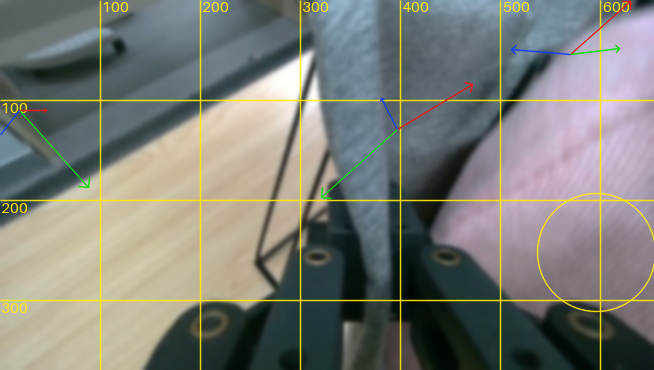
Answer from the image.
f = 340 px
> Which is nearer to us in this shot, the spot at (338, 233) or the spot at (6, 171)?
spot at (338, 233)
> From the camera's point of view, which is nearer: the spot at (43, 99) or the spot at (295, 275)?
spot at (295, 275)
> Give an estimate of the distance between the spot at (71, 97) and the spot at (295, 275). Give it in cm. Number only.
166.6
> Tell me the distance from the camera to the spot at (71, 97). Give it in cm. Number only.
133.1
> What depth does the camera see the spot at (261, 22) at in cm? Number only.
159.4
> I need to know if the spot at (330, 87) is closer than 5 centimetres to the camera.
Nope.
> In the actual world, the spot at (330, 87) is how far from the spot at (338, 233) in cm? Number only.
3.4
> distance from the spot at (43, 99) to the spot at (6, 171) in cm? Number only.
42.6
